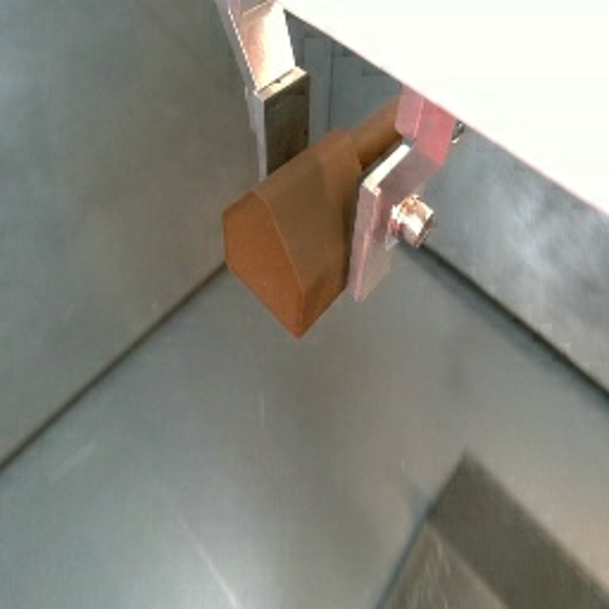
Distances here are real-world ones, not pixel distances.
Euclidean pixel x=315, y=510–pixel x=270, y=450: 41 mm.
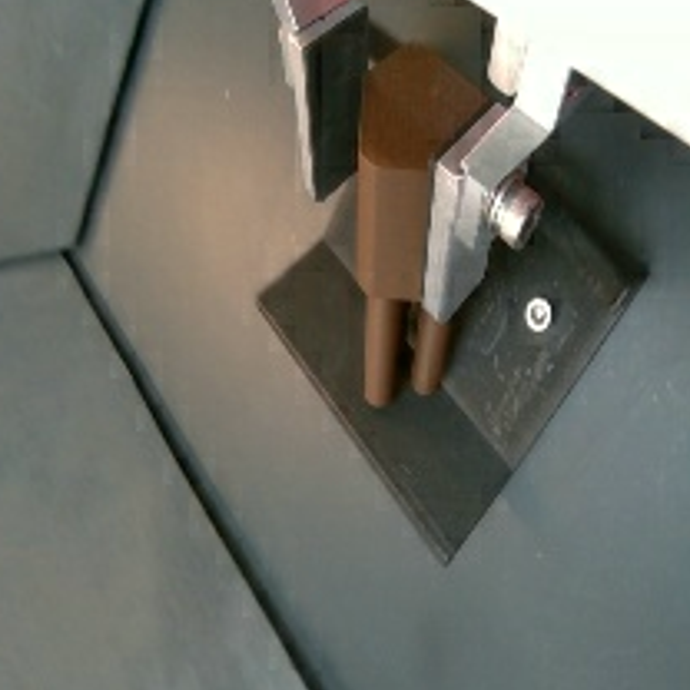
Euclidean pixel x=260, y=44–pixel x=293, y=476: 174 mm.
